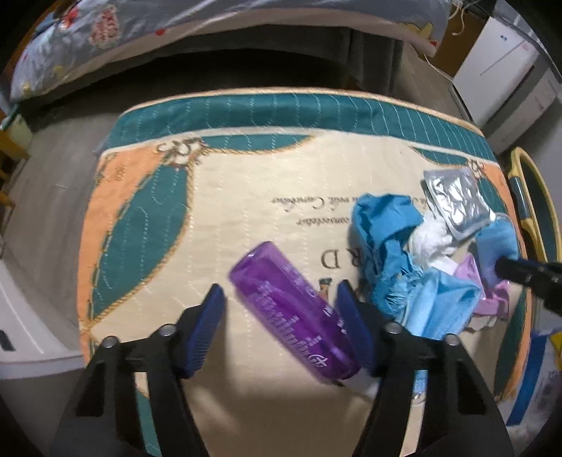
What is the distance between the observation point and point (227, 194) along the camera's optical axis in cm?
14.8

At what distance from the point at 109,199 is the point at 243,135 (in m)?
0.128

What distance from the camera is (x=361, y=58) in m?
0.305

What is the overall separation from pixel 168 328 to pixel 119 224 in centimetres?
11.0

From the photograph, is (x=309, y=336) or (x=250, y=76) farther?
(x=250, y=76)

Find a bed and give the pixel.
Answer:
[175,31]

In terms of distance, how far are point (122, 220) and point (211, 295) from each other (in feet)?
0.336

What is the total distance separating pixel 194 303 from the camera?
0.123m

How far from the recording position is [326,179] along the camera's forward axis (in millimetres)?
156

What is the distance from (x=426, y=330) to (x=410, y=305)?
0.020 meters

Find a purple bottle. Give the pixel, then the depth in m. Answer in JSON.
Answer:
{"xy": [295, 316], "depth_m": 0.100}

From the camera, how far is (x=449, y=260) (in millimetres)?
134

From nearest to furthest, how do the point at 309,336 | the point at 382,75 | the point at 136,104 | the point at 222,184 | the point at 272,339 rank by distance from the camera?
the point at 309,336
the point at 272,339
the point at 222,184
the point at 382,75
the point at 136,104

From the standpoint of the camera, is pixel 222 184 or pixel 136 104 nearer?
pixel 222 184

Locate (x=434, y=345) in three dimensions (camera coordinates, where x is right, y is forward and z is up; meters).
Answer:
(0.062, 0.062, -0.046)

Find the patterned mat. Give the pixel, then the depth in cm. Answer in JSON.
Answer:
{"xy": [218, 210], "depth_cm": 14.4}

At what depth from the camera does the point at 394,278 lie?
0.099m

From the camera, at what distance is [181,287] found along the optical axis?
0.126 m

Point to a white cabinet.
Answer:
[506,66]

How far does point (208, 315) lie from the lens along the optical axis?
3.70 inches

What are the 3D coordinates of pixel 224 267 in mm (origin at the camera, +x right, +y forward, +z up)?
(-36, 132, -22)
